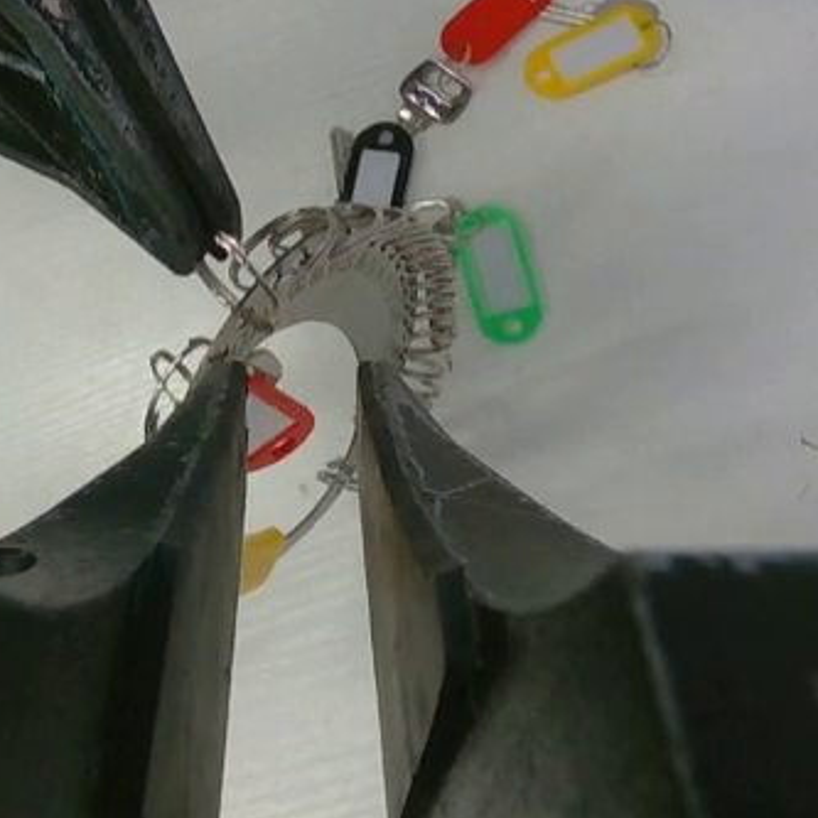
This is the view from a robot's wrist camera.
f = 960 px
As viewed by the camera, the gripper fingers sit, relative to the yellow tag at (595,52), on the left.
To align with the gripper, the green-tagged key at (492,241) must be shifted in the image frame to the left.
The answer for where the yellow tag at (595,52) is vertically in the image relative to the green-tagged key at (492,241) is up.
